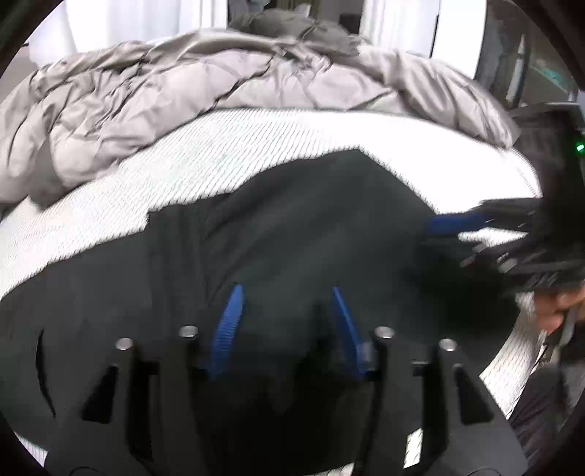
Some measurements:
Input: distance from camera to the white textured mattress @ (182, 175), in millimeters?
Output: 372 mm
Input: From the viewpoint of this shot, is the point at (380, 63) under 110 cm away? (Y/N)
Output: Y
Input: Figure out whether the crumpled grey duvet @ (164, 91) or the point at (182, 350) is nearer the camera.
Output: the point at (182, 350)
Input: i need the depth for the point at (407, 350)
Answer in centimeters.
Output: 6.6 cm
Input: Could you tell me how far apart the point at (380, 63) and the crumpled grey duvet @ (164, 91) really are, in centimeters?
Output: 71.7 cm
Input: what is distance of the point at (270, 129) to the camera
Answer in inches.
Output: 19.2 in
